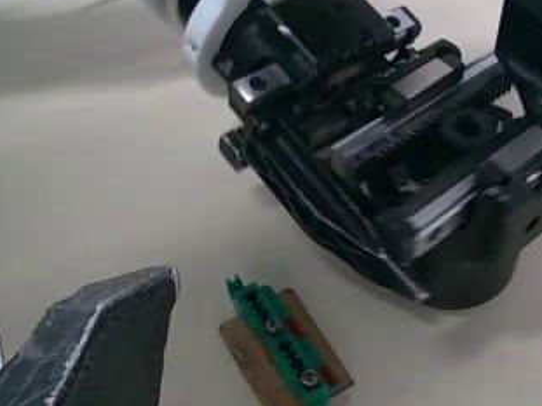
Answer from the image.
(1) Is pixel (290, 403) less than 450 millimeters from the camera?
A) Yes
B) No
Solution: A) Yes
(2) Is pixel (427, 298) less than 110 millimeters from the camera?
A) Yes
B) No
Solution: B) No
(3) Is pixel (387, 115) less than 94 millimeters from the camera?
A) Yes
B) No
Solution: B) No
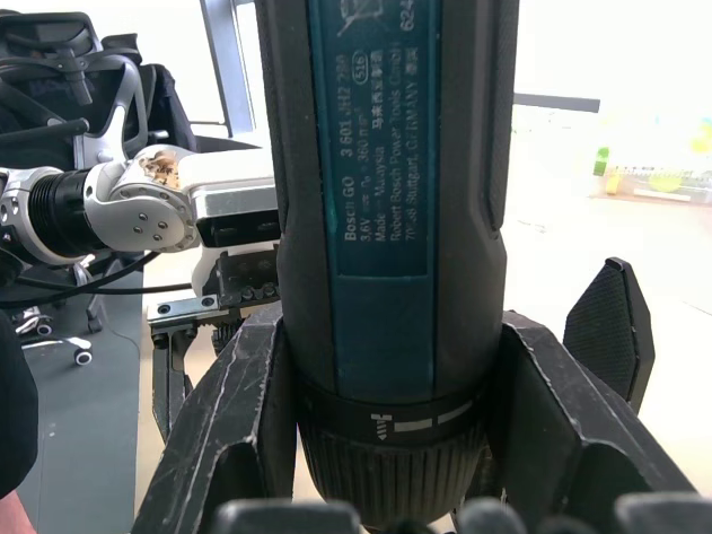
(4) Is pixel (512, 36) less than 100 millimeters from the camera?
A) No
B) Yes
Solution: B) Yes
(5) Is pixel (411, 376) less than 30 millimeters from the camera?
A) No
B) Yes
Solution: A) No
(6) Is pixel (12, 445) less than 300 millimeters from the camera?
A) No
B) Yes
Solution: A) No
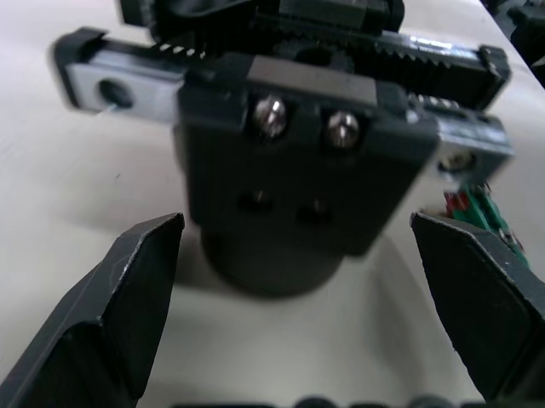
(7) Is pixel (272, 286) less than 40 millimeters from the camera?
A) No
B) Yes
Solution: A) No
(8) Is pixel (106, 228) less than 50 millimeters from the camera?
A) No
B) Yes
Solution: A) No
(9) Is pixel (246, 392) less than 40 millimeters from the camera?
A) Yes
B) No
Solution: B) No
